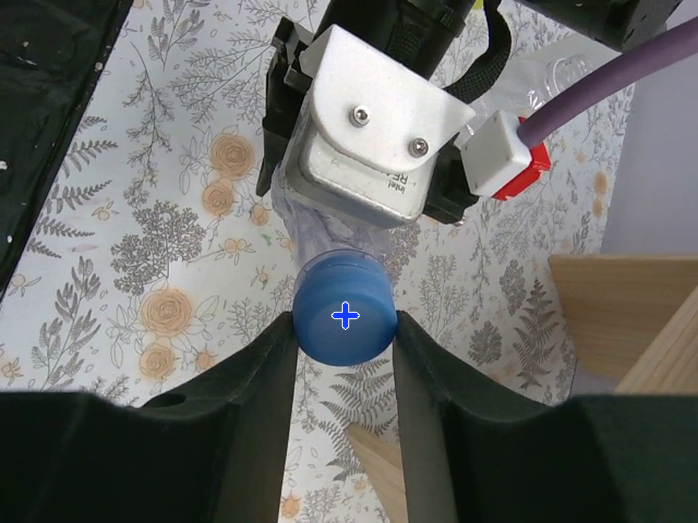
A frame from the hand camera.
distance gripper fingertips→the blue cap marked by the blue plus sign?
Close to 0.022 m.
